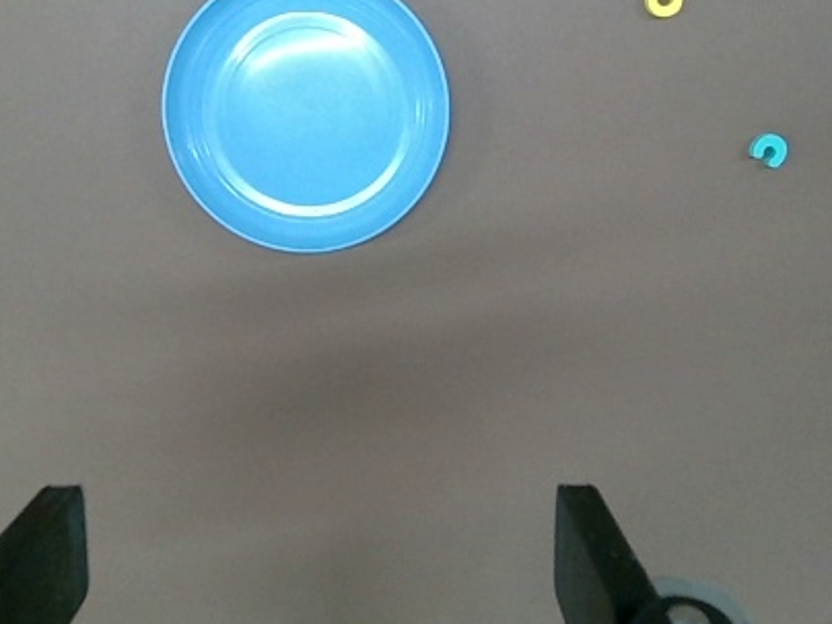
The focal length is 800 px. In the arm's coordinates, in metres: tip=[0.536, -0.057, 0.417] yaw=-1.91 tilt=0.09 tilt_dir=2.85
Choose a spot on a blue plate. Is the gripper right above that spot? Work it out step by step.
Blue plate: at (307, 110)
Spot straight below the gripper: (356, 185)
Gap right in the image ≈ -0.033 m
Gap up in the image ≈ 0.054 m
Image right, in the arm's axes = (cos(yaw), sin(yaw)) = (cos(-1.91), sin(-1.91)) = (-0.333, -0.943)
Image up, in the arm's axes = (-sin(yaw), cos(yaw)) = (0.943, -0.333)
Move = gap right · image right + gap up · image up = -0.033 · (-0.333, -0.943) + 0.054 · (0.943, -0.333) = (0.062, 0.013) m
Target = tip + move = (0.536, -0.057) + (0.062, 0.013) = (0.598, -0.044) m
Length of the move = √(0.062² + 0.013²) = 0.063 m
Lined up (within 0.02 m)? 0.063 ≥ 0.02, so no
